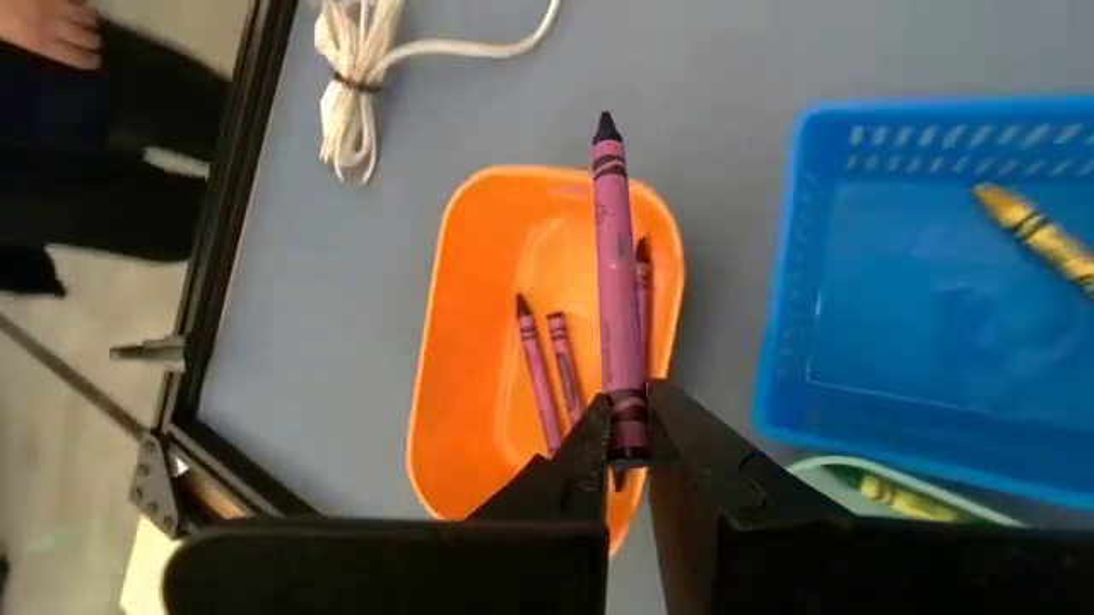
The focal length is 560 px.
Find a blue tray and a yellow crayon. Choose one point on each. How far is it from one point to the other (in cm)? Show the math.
Blue tray: pixel (925, 376), depth: about 21.2 cm
Yellow crayon: pixel (1012, 210), depth: about 19.5 cm
Gap across the image: about 6.4 cm
Depth gap = 21.2 - 19.5 = 1.7 cm
Distance = sqrt(gap across the image^2 + depth gap^2) = sqrt(6.4^2 + 1.7^2) = 6.6 cm
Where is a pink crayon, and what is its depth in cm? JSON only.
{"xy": [525, 322], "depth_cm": 27.9}
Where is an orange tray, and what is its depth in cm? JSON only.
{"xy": [515, 245], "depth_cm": 27.4}
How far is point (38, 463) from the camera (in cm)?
217.0
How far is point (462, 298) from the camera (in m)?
0.255
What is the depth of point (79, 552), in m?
2.035
